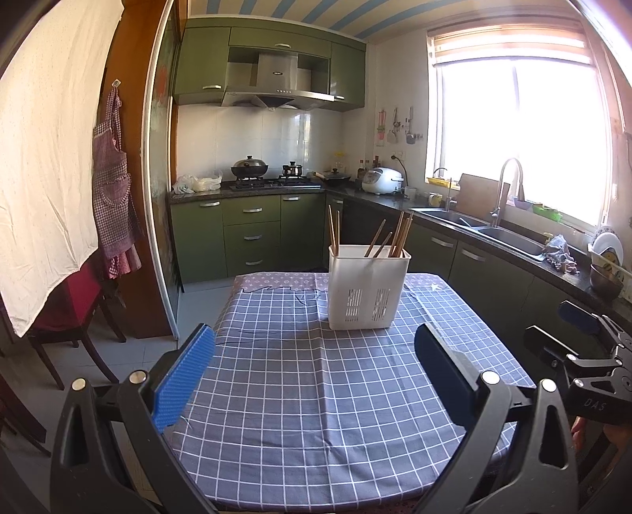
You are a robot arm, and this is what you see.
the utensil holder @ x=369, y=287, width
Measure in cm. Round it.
Approximately 14 centimetres.
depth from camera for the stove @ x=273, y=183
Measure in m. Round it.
Approximately 2.03 metres.
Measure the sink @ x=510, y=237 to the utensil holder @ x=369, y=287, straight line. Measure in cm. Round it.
Approximately 113 centimetres.
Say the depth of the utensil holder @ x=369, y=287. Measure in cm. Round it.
Approximately 43 centimetres.
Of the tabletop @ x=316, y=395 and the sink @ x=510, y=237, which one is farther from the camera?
The sink.
